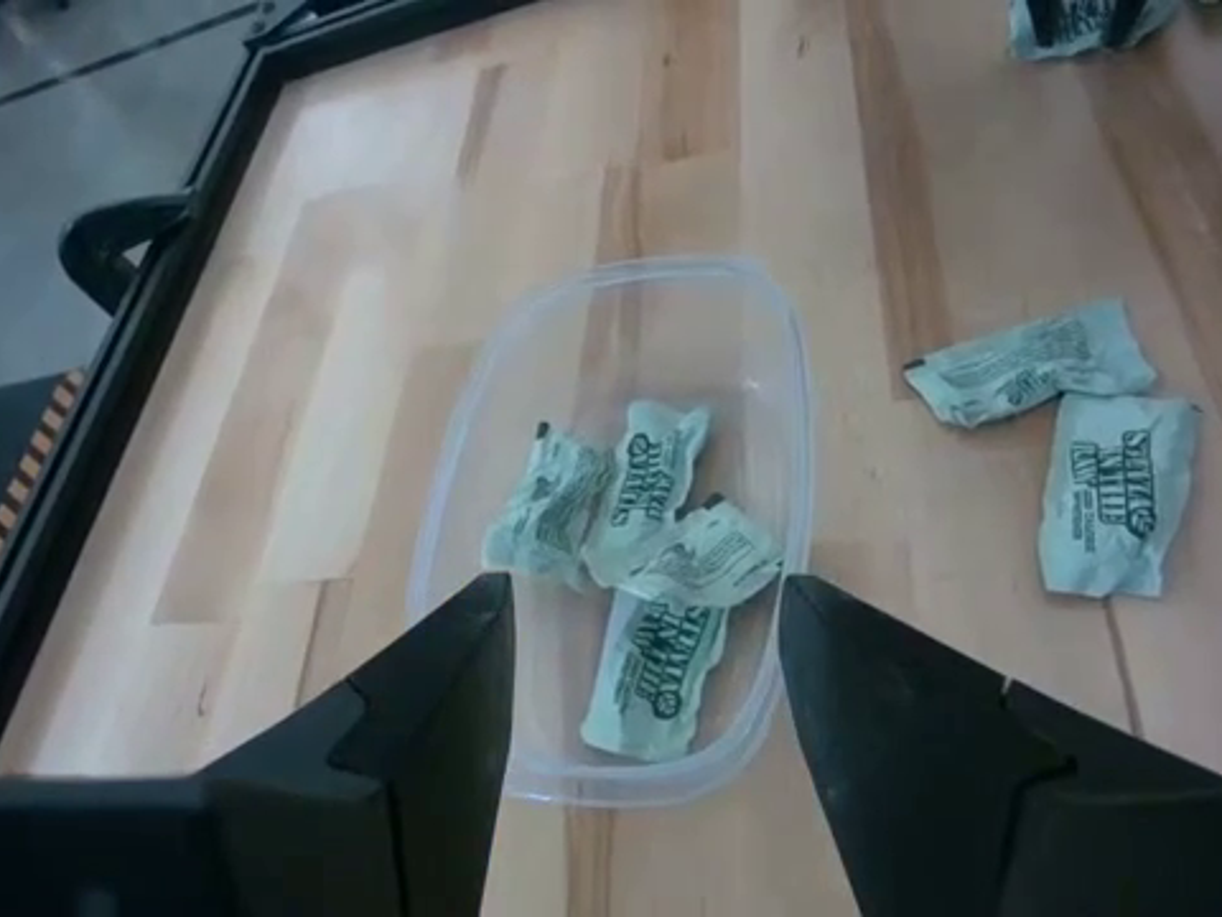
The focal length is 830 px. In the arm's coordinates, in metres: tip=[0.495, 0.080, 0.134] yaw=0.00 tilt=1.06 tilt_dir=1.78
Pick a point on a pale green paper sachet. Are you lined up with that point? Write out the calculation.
Pale green paper sachet: pixel (983, 380)
Where the gripper would land if lowered vertically: (788, 832)
Gap right in the picture ≈ 0.075 m
Gap up in the picture ≈ 0.109 m
Picture right, in the arm's axes = (cos(yaw), sin(yaw)) = (cos(0.00), sin(0.00)) = (1.000, 0.000)
Picture up, in the arm's axes = (-sin(yaw), cos(yaw)) = (0.000, 1.000)
Move = gap right * picture right + gap up * picture up = 0.075 * (1.000, 0.000) + 0.109 * (0.000, 1.000) = (0.075, 0.109) m
New position = tip + move = (0.495, 0.080) + (0.075, 0.109) = (0.570, 0.189) m
Length of the move = sqrt(0.075^2 + 0.109^2) = 0.132 m
Lined up (within 0.02 m)? 0.132 >= 0.02, so no
